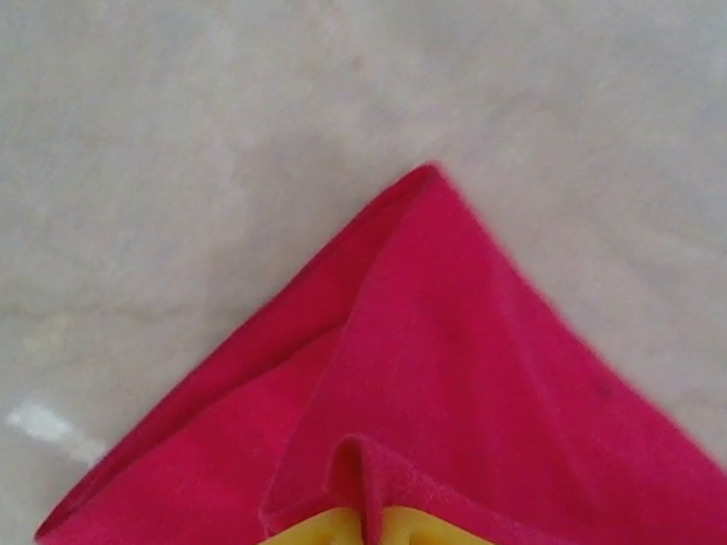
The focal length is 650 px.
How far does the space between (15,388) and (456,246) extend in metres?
0.14

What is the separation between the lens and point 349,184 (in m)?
0.19

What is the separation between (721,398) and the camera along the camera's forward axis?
21.7 centimetres

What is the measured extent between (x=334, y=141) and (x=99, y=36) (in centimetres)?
7.0

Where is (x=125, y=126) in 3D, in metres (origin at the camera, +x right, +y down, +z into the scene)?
(-0.067, -0.041, 0.183)

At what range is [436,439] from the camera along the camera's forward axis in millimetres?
195

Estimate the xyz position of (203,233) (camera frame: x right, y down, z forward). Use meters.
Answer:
(-0.047, -0.011, 0.190)

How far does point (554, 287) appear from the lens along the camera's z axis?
0.670ft

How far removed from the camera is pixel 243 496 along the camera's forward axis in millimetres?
195

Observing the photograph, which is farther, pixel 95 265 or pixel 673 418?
pixel 673 418

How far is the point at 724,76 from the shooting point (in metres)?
0.20

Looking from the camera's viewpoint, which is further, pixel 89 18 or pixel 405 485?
pixel 89 18

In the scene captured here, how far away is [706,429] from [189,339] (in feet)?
0.58

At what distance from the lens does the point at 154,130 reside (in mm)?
184

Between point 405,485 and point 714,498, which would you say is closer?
point 405,485

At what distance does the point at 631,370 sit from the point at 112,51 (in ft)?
0.61

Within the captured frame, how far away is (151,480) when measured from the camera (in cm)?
19.2

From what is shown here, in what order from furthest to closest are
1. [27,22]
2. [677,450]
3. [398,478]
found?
[677,450] > [27,22] > [398,478]

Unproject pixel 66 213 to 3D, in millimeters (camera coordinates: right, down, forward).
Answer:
(-85, -17, 185)

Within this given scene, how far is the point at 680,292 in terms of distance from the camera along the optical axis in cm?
20.9

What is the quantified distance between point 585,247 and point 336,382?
3.51 inches

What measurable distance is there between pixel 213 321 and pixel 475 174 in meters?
0.09

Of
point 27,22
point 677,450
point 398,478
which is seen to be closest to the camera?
point 398,478
